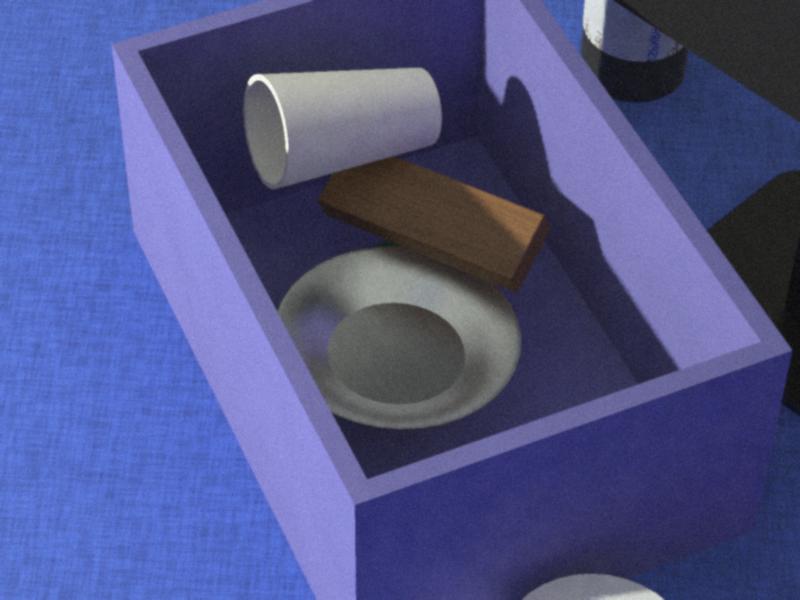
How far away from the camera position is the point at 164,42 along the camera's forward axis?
4.675 ft

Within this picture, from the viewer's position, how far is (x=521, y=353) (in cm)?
148.1

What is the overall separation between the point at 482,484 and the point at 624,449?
0.287ft

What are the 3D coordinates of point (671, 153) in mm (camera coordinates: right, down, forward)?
(188, -101, 1604)

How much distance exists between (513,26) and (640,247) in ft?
0.594

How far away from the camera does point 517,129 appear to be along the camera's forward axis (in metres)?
1.528

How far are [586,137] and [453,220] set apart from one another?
0.098 metres

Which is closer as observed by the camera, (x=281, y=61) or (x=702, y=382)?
(x=702, y=382)

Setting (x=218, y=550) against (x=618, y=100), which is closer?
(x=218, y=550)

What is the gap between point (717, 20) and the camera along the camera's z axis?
56.32 inches

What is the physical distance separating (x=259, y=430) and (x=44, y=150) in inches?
13.33

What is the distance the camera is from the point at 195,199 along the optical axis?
1.338 m

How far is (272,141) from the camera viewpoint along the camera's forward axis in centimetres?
146.4

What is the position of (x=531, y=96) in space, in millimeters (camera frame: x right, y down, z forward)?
(84, -130, 1485)

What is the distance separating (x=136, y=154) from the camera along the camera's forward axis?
145.9cm

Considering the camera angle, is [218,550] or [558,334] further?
[558,334]

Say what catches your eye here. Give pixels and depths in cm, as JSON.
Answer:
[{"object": "plate", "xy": [401, 337], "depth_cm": 143.9}, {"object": "block", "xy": [438, 218], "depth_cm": 144.7}]

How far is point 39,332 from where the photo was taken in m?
1.494
